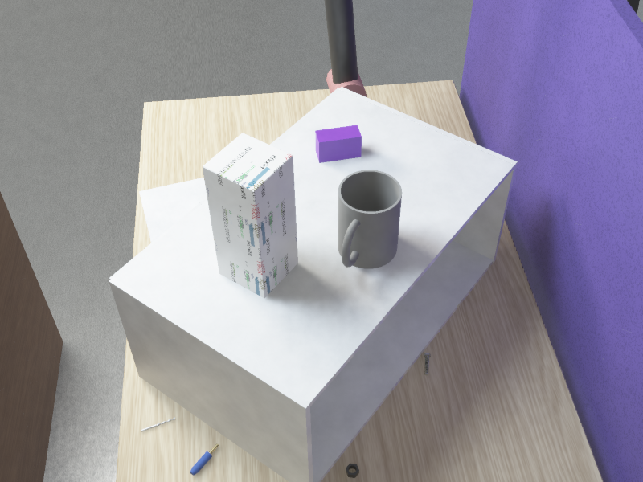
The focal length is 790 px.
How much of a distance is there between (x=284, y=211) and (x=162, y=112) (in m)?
0.75

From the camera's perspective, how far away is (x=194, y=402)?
3.581 ft

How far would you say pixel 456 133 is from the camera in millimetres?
1543

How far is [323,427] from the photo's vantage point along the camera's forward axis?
109.8cm

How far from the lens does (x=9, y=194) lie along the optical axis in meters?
2.59

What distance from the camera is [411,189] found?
1.12m

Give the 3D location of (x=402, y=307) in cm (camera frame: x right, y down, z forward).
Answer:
(12.6, 10.4, 124.1)

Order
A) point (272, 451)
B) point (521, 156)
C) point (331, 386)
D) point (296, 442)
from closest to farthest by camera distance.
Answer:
point (296, 442)
point (272, 451)
point (331, 386)
point (521, 156)

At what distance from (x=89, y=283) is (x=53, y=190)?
446 millimetres

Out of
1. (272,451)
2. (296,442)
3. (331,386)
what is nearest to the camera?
(296,442)

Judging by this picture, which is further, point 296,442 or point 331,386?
point 331,386

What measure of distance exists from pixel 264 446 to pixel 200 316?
0.647 ft

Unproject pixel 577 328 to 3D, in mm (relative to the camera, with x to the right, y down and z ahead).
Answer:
(372, 128, 1154)

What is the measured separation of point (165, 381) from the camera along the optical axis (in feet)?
3.64

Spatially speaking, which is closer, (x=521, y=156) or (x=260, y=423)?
(x=260, y=423)

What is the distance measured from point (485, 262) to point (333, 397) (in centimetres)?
35.7

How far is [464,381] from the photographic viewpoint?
1157 millimetres

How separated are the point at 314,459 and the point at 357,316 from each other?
230 millimetres

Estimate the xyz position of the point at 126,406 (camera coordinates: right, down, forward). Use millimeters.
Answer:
(-278, 237, 1133)

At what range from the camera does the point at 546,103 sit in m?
1.20

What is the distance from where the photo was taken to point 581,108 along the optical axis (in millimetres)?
1072

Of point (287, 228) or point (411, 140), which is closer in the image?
point (287, 228)

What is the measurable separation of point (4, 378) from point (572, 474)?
119.3 centimetres
